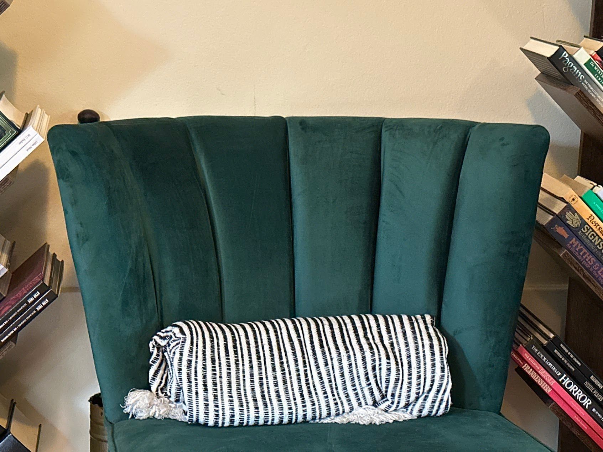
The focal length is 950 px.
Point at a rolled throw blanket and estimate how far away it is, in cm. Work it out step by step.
Pixel: (298, 372)
Edges: (126, 396), (447, 364)
Size in pixels = sqrt((447 - 126)^2 + (396 - 364)^2) = 323 px
Actual size ≈ 42.7 cm
Depth = focal length * actual size / size in pixels = 950 * 42.7 / 323 = 125.6 cm
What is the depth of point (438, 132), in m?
1.35
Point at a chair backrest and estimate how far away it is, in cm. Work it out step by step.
Pixel: (301, 228)
Edges: (70, 228), (529, 232)
Size in pixels = sqrt((529 - 70)^2 + (232 - 228)^2) = 459 px
Actual size ≈ 64.2 cm
Depth = focal length * actual size / size in pixels = 950 * 64.2 / 459 = 132.9 cm
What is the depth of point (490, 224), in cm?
130.3
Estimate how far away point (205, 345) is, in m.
1.25
